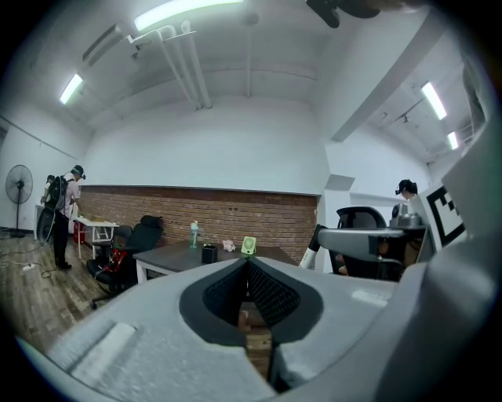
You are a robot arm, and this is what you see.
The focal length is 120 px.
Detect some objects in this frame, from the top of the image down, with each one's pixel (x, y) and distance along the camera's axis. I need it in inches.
- light blue water bottle: [194, 226], 45.8 in
- pink plush toy: [228, 245], 45.3 in
- green desk fan: [249, 246], 44.1 in
- black pen holder: [209, 252], 30.2 in

